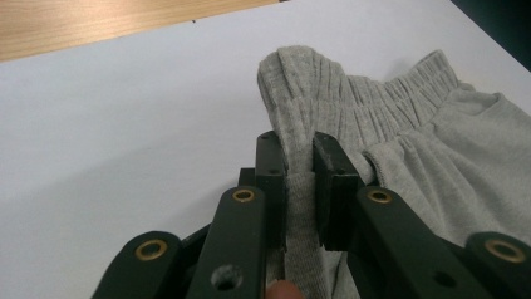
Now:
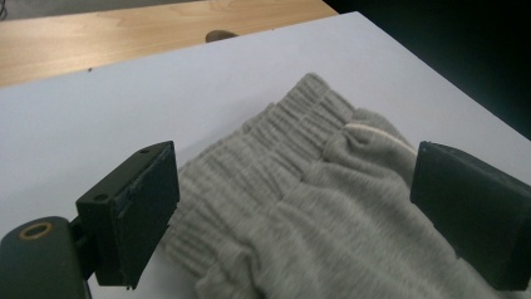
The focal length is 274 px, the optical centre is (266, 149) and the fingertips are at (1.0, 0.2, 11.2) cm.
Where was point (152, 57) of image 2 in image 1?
[242, 12]
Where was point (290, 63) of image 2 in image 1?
[361, 25]
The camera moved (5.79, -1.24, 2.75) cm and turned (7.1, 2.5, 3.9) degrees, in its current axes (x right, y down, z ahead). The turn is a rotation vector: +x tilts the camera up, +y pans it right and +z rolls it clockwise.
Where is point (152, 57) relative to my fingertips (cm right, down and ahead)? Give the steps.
In image 1: (242, 12)
Lens distortion: small
Corrected for the turn = (242, 12) rotated by (-7.1, -2.5, -3.9) degrees = (224, 54)
Disparity in x = 224 - 152 = 72 px
Pixels from centre = 224 - 266 = -42 px
Depth = (focal length * move right - pixels from centre * move ahead) / disparity = (274 * 5.79 - (-42) * 2.75) / 72 = (1586.46 - (-115.5)) / 72 = 1701.96 / 72 = 23.6 cm
Right of the camera = (x - centre x) * depth / focal length = (152 - 266) * 23.6 / 274 = -9.8 cm
Down from the camera = (y - centre y) * depth / focal length = (57 - 149) * 23.6 / 274 = -7.9 cm
Offset = (right, down, depth) - fingertips = (-9.8, -7.9, 23.6) - (1.0, 0.2, 11.2) = (-10.8, -8.1, 12.4) cm
Between the fingers? no
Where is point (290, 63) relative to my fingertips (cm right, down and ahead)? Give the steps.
In image 1: (361, 25)
Lens distortion: small
Corrected for the turn = (361, 25) rotated by (-7.1, -2.5, -3.9) degrees = (337, 60)
Disparity in x = 337 - 290 = 47 px
Pixels from centre = 337 - 266 = 71 px
Depth = (focal length * move right - pixels from centre * move ahead) / disparity = (274 * 5.79 - 71 * 2.75) / 47 = (1586.46 - 195.25) / 47 = 1391.21 / 47 = 29.6 cm
Right of the camera = (x - centre x) * depth / focal length = (290 - 266) * 29.6 / 274 = 2.6 cm
Down from the camera = (y - centre y) * depth / focal length = (63 - 149) * 29.6 / 274 = -9.3 cm
Offset = (right, down, depth) - fingertips = (2.6, -9.3, 29.6) - (1.0, 0.2, 11.2) = (1.6, -9.5, 18.4) cm
Between the fingers? no
